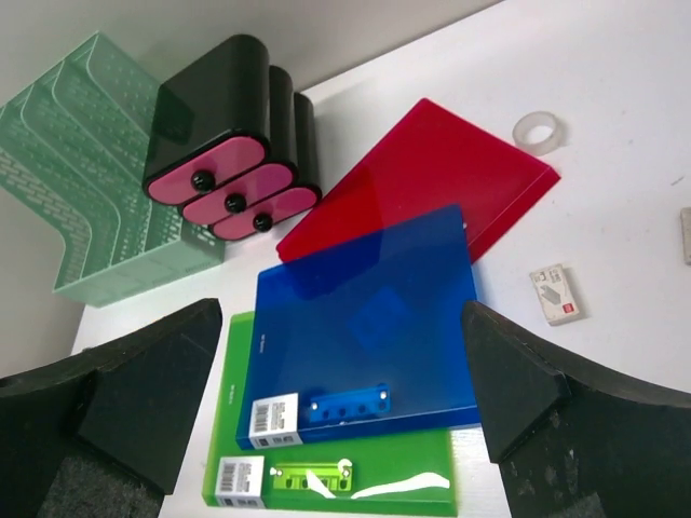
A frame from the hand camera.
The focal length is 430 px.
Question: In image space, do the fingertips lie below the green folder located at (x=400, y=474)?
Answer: No.

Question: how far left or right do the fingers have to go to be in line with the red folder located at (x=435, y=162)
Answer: 0.109 m right to line up with the red folder located at (x=435, y=162).

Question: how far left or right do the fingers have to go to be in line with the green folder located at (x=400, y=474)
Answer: 0.051 m right to line up with the green folder located at (x=400, y=474).

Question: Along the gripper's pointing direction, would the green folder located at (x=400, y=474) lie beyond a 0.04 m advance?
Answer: No

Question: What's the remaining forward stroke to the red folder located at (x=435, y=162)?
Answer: That'd be 0.369 m.

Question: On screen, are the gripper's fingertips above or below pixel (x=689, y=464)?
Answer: In the picture, the gripper's fingertips are above pixel (x=689, y=464).

